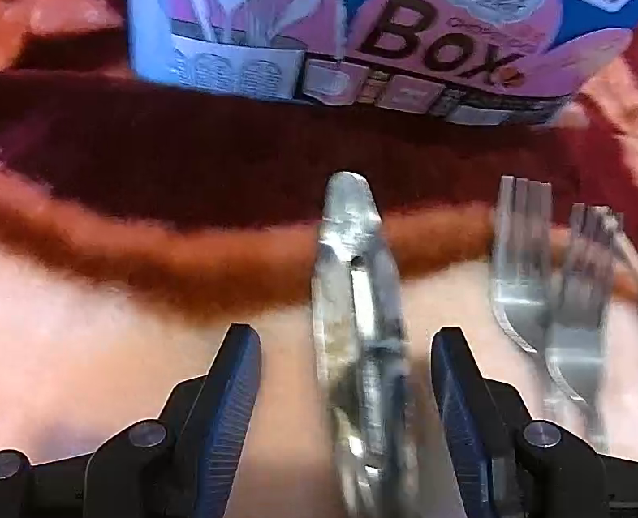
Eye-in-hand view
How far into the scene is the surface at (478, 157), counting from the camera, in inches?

6.9 inches.

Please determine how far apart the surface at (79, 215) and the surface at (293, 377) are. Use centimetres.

Roughly 7.4 centimetres in a straight line.

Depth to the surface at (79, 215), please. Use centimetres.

Roughly 13.0 centimetres from the viewpoint.

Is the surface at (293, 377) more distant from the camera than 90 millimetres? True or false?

True

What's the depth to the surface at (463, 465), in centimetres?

About 8.4 centimetres.

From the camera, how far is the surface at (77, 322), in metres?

Maybe 0.118 metres.

